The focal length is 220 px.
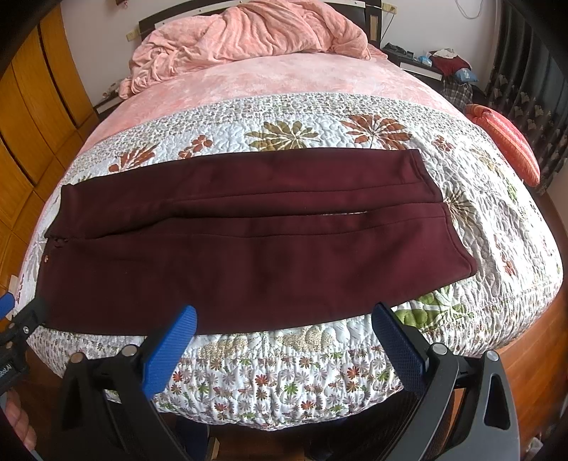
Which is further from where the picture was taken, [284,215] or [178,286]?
[284,215]

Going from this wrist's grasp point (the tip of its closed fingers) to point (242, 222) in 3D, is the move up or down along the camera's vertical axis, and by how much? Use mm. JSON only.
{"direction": "up", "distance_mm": 64}

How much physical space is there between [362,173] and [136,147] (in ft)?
1.824

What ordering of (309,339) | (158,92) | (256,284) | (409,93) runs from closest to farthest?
(309,339)
(256,284)
(409,93)
(158,92)

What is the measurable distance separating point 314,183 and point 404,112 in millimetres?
420

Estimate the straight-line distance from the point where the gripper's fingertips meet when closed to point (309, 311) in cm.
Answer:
11.5

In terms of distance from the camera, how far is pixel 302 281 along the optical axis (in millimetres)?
251

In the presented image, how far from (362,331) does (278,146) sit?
13.57 inches

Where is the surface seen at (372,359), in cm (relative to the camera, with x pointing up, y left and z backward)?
(-12.4, -9.4, -19.3)

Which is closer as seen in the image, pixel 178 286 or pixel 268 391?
pixel 268 391

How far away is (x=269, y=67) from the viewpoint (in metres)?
0.728

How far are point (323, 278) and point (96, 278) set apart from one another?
0.351m

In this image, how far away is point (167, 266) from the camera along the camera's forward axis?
26.6 centimetres

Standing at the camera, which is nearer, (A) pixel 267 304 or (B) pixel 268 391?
(B) pixel 268 391

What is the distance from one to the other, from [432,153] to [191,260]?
0.486 meters

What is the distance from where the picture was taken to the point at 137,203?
0.312 m

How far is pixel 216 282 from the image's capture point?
0.255 meters

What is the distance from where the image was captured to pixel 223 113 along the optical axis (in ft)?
1.567

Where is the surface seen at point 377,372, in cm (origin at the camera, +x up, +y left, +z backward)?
(-13.7, -9.9, -18.4)

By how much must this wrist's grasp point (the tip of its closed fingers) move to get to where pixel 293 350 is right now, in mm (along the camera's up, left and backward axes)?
(-78, -10, -84)

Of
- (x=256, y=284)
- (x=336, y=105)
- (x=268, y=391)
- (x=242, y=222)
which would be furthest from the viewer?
(x=336, y=105)

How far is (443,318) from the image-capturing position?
7.90 inches

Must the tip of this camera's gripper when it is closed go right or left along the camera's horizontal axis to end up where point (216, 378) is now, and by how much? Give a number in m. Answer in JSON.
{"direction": "left", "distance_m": 0.073}

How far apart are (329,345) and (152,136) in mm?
614

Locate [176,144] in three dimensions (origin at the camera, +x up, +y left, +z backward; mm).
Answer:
(223, 243, -423)

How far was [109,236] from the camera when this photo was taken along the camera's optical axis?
0.289 m

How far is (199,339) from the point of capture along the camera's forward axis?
22.4 cm
